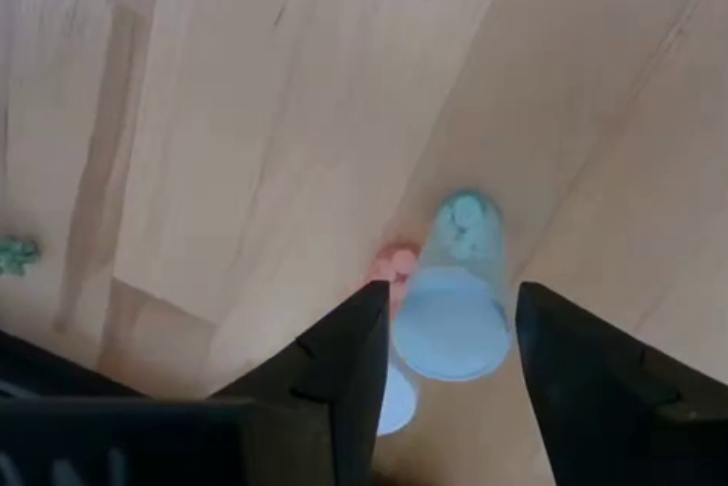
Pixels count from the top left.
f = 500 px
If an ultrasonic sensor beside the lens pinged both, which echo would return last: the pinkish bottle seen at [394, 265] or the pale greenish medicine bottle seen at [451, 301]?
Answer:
The pinkish bottle.
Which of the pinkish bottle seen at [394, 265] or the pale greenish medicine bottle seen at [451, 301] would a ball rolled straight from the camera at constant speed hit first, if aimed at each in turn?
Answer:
The pale greenish medicine bottle.
